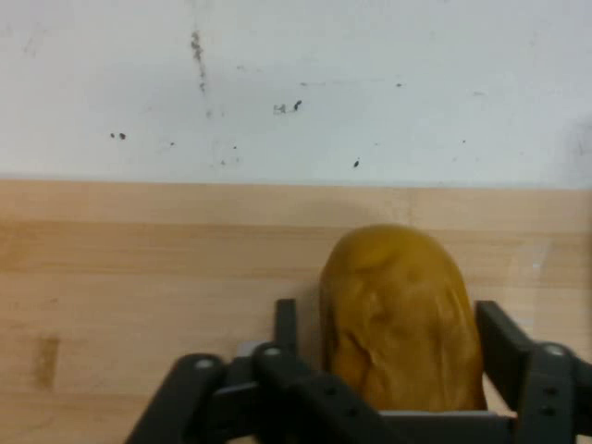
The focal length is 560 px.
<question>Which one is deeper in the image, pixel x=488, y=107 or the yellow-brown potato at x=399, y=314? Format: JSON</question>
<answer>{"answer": "pixel x=488, y=107"}</answer>
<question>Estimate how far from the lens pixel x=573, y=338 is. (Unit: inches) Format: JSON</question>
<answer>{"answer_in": 8.6}</answer>
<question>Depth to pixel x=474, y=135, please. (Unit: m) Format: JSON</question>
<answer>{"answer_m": 0.252}</answer>
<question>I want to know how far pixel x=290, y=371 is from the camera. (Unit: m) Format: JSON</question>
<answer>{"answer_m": 0.124}</answer>
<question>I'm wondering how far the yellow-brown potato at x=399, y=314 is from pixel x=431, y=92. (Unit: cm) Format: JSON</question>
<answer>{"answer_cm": 14.4}</answer>
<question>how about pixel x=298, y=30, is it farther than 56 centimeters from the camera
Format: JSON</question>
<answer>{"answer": false}</answer>
